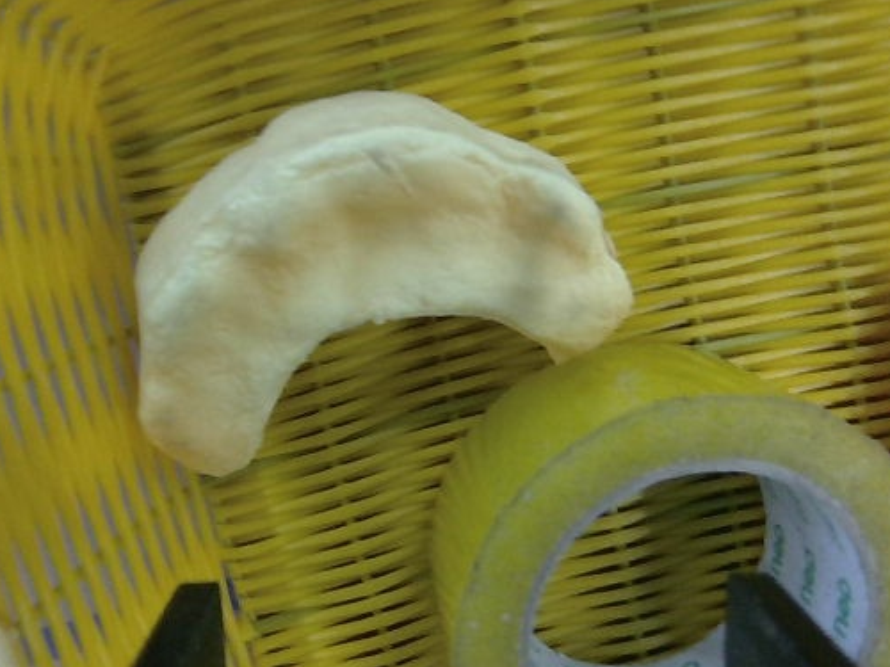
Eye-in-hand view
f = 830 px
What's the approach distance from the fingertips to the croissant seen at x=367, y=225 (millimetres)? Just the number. 21
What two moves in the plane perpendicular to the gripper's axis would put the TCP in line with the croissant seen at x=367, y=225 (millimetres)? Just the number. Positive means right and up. [-21, 72]
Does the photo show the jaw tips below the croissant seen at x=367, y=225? yes
